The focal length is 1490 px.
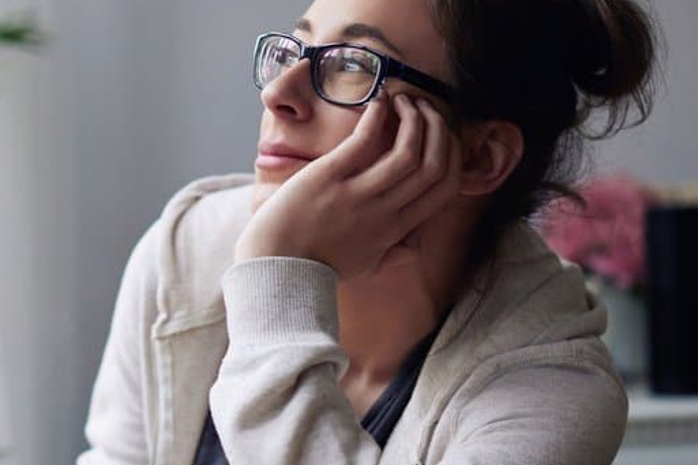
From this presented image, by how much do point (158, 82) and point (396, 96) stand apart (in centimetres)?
191

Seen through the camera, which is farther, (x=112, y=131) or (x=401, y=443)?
(x=112, y=131)

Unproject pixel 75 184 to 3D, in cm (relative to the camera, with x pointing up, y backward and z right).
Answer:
(10, -315, -58)

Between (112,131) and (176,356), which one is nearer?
(176,356)

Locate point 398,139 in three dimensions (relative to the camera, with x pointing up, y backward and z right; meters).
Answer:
(0.08, -1.30, 0.04)

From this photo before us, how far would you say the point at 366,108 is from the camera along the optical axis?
132cm

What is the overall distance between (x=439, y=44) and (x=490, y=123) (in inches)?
3.8

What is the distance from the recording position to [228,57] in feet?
10.5

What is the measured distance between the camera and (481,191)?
56.4 inches

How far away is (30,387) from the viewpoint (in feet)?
9.49

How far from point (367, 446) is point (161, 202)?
2.14 metres

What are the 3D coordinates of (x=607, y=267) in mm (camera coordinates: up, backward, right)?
(-72, -3067, 521)

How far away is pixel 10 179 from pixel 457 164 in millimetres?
1632

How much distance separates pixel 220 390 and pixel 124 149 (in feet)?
6.87

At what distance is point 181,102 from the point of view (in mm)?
3184

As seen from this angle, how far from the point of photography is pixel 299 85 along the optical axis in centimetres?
133

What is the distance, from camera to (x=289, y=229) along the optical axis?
1204 millimetres

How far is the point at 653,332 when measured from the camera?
116 inches

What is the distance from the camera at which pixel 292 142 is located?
4.41 ft

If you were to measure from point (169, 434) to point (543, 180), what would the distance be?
17.7 inches

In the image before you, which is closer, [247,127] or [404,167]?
[404,167]
